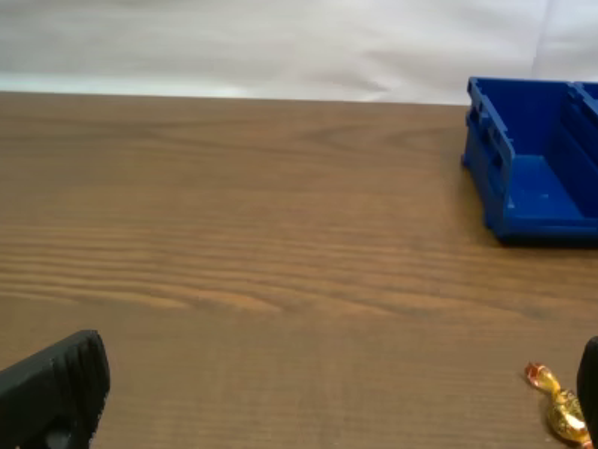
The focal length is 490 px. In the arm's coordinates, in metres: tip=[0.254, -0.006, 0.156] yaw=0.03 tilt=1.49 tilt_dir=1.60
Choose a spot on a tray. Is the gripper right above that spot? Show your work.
Tray: pixel (570, 226)
Spot straight below the gripper: below the picture
Gap right in the picture ≈ 0.163 m
Gap up in the picture ≈ 0.236 m
Picture right, in the arm's axes = (cos(yaw), sin(yaw)) = (cos(0.03), sin(0.03)) = (1.000, 0.030)
Picture up, in the arm's axes = (-sin(yaw), cos(yaw)) = (-0.030, 1.000)
Move = gap right × picture right + gap up × picture up = 0.163 × (1.000, 0.030) + 0.236 × (-0.030, 1.000) = (0.156, 0.241) m
Goal = tip + move = (0.254, -0.006) + (0.156, 0.241) = (0.410, 0.235) m
Length of the move = √(0.156² + 0.241²) = 0.287 m
Lined up (within 0.02 m)? 0.287 ≥ 0.02, so no
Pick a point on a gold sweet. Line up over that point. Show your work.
Gold sweet: pixel (558, 403)
Spot straight below the gripper: below the picture
Gap right in the picture ≈ 0.117 m
Gap up in the picture ≈ 0.103 m
Picture right, in the arm's axes = (cos(yaw), sin(yaw)) = (cos(0.03), sin(0.03)) = (1.000, 0.030)
Picture up, in the arm's axes = (-sin(yaw), cos(yaw)) = (-0.030, 1.000)
Move = gap right × picture right + gap up × picture up = 0.117 × (1.000, 0.030) + 0.103 × (-0.030, 1.000) = (0.114, 0.107) m
Goal = tip + move = (0.254, -0.006) + (0.114, 0.107) = (0.368, 0.101) m
Length of the move = √(0.114² + 0.107²) = 0.156 m
Lined up already (within 0.02 m)? 0.156 ≥ 0.02, so no
